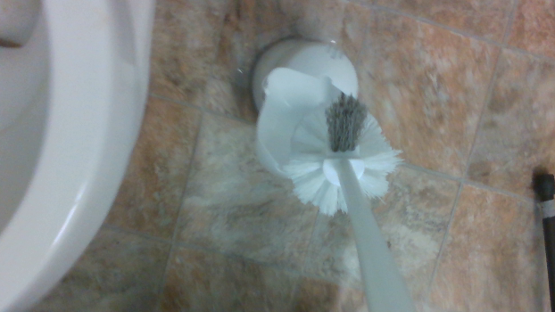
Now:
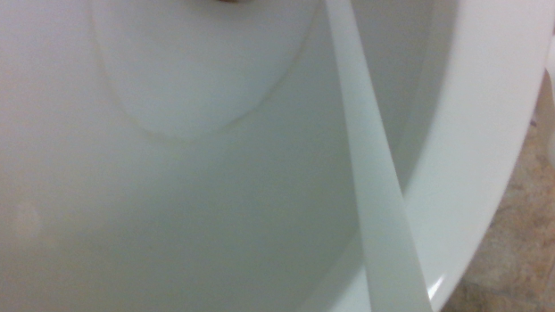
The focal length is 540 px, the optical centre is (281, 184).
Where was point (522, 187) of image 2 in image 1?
[273, 188]
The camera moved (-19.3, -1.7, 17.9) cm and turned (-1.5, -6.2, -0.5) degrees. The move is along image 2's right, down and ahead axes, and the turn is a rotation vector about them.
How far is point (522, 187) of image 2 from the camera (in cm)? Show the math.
Match in image 1: (273, 188)
Lens distortion: small
With the camera's turn undone = (273, 188) rotated by (1.5, 6.2, 0.5) degrees = (332, 174)
Disparity in x = 332 - 522 = -190 px
Pixels from centre = 332 - 281 = 51 px
Depth = (focal length * move right - pixels from centre * move ahead) / disparity = (540 * (-19.3) - 51 * 17.9) / (-190) = (-10422 - 912.9) / (-190) = -11334.9 / (-190) = 59.7 cm
